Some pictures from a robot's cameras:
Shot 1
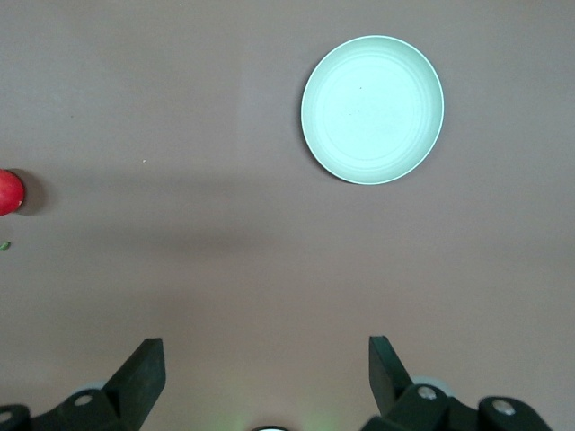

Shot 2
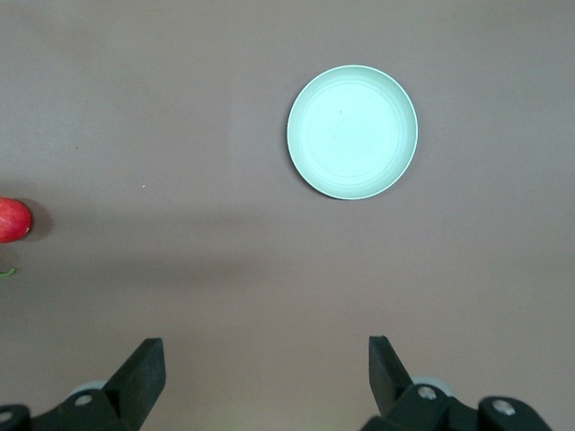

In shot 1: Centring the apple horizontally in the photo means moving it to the right.
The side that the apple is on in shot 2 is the left.
